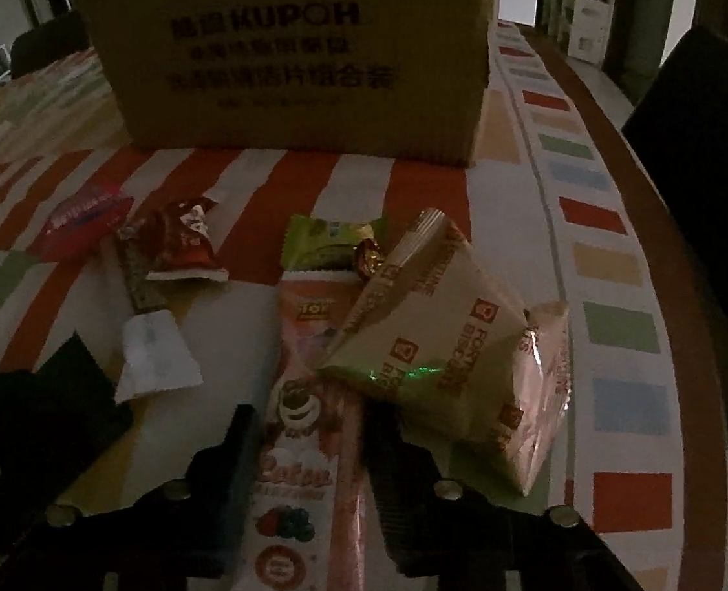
From the camera, how far is the long pink snack packet located at (305,471)? -> 10.8cm
From the camera, how far is the cardboard box located at (298,56)? -> 17.4cm
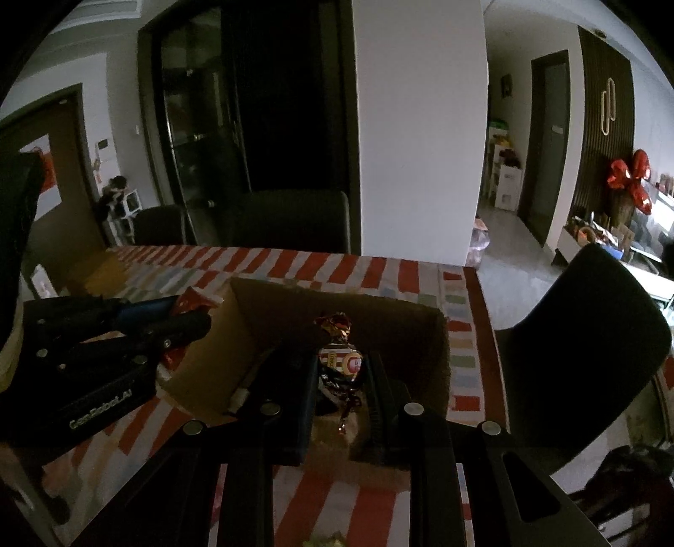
From the camera, how far is the small twist-wrapped candy located at (339,358)? -> 12.1cm
From the camera, how far is the cardboard box located at (295,312)? -> 27.9cm
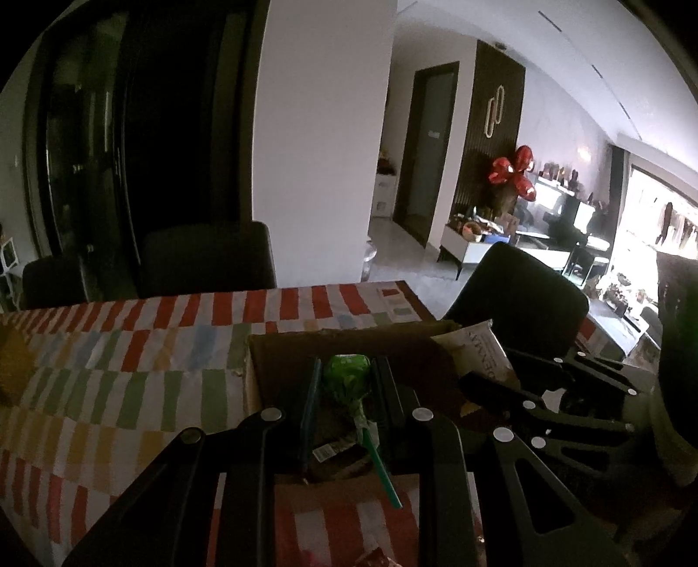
From the camera, how far is the point at (236,383)? -> 36.7cm
From the camera, how far is the open cardboard box located at (331,345)? -> 26.8cm
